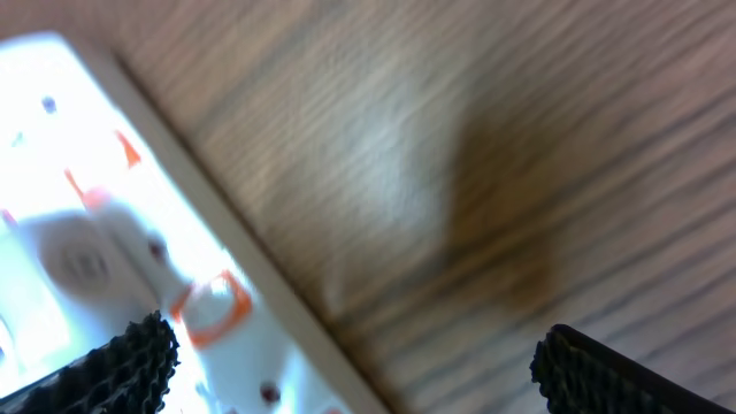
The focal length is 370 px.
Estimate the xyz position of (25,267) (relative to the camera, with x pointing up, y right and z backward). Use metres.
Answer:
(-0.014, -0.075, -0.082)

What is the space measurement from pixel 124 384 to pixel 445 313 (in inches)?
3.46

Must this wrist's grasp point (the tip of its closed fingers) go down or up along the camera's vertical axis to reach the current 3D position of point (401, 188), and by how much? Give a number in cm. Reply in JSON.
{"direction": "up", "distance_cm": 4.0}

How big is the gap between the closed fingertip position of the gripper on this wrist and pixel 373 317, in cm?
3.2

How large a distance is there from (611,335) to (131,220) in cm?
14.9

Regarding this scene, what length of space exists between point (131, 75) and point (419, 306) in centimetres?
13.1

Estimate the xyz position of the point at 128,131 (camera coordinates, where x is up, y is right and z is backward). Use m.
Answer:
(0.023, -0.073, -0.115)

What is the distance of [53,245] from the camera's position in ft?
0.287

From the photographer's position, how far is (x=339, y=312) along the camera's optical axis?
129mm

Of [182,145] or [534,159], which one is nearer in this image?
[534,159]

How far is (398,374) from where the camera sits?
127mm

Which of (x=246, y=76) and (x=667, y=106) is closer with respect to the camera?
(x=667, y=106)

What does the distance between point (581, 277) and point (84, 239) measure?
0.138 meters

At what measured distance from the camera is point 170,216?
11.2 centimetres

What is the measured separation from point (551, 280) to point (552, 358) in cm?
2.7

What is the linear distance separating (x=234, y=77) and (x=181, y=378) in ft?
0.321

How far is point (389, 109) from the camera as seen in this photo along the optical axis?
117 mm

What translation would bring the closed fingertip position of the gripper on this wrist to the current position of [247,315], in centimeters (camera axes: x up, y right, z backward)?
(0.2, -3.5, -1.6)

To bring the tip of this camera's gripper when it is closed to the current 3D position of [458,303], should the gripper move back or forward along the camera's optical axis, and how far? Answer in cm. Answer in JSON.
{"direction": "forward", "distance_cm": 2.5}

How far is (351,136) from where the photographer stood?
121 millimetres

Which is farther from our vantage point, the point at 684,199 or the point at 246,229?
the point at 246,229

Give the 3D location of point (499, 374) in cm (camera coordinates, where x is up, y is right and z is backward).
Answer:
(-5.5, 4.4, -12.0)

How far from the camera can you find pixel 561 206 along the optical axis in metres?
0.110

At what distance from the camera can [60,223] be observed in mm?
93

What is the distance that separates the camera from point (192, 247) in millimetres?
112
